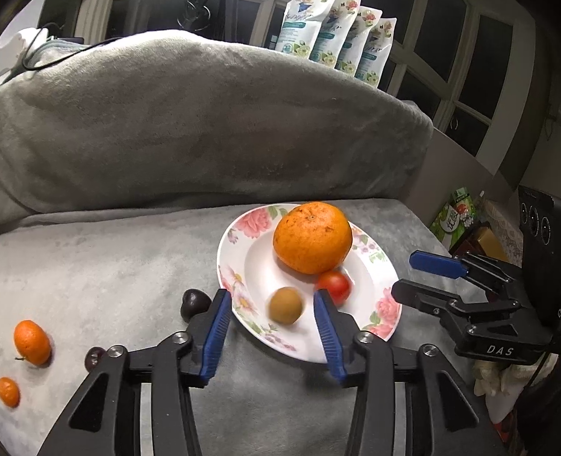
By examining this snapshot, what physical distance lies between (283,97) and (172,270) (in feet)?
0.69

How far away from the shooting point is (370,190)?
38.4 cm

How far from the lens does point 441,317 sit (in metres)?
0.11

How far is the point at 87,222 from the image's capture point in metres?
0.20

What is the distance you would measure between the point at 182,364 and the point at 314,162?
0.949 feet

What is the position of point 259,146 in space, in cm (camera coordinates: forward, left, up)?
(24.7, 2.4, 9.3)

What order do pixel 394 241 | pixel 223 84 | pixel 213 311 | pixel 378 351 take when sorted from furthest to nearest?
1. pixel 394 241
2. pixel 223 84
3. pixel 213 311
4. pixel 378 351

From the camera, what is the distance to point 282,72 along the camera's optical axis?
19.8 cm

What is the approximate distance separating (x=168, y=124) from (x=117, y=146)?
0.187ft

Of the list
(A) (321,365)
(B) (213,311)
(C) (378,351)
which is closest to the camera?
(C) (378,351)

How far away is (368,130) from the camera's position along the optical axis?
0.979ft

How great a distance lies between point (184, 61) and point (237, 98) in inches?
2.64

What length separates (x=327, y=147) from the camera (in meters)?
0.29

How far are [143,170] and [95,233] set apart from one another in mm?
89

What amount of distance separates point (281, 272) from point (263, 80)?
7.70 inches

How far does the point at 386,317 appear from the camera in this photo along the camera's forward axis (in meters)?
0.17

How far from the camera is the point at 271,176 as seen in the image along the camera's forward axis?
11.35 inches

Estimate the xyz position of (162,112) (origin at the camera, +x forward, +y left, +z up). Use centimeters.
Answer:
(17.0, 10.9, 11.0)

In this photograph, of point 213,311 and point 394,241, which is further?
point 394,241

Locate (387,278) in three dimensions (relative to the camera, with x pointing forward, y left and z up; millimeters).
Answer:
(211, -112, -52)

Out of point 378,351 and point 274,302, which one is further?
point 274,302

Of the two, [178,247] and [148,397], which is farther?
[178,247]

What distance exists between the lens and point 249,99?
203 mm
